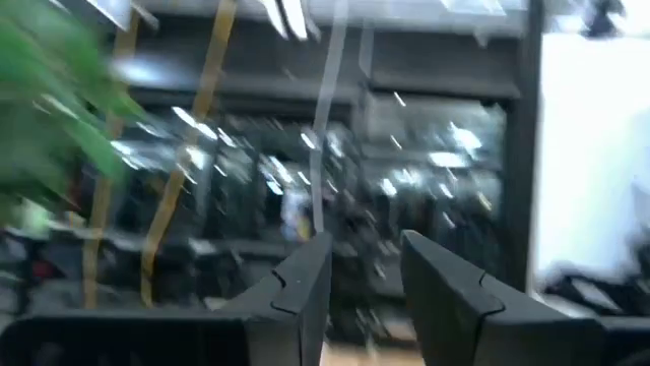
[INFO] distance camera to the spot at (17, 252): 2.40 metres
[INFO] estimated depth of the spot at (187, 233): 2.29 metres
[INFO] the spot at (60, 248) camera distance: 2.36 metres
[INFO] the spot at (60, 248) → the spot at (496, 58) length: 3.28 metres
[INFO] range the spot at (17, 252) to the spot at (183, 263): 1.35 metres
